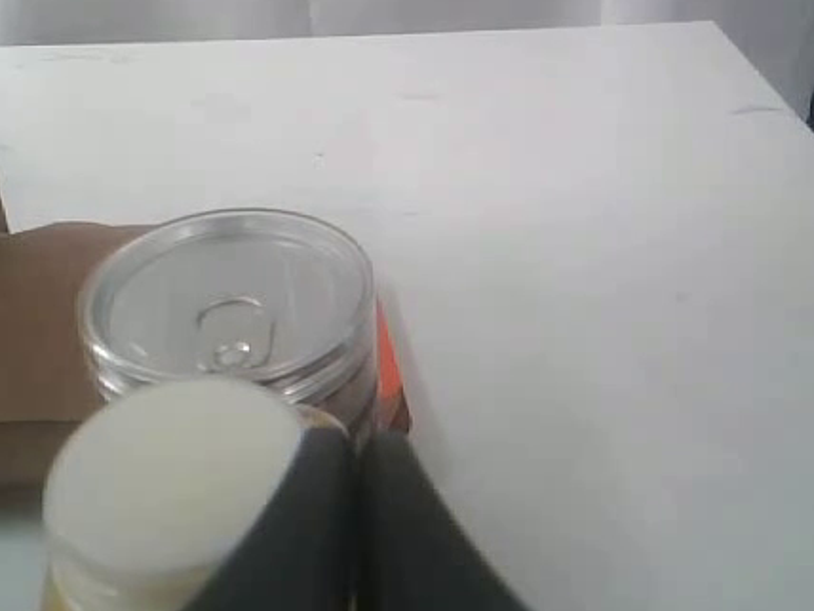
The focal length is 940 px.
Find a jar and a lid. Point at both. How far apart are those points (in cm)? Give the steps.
Jar: pixel (170, 473), depth ≈ 12.5 cm
Lid: pixel (257, 295), depth ≈ 22.7 cm
Offset across the image ≈ 1.9 cm
Depth offset = 22.7 - 12.5 = 10.2 cm
Total distance = sqrt(offset across the image^2 + depth offset^2) = sqrt(1.9^2 + 10.2^2) = 10.4 cm
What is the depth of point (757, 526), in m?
0.305
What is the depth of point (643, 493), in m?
0.318
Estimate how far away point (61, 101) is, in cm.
62.6
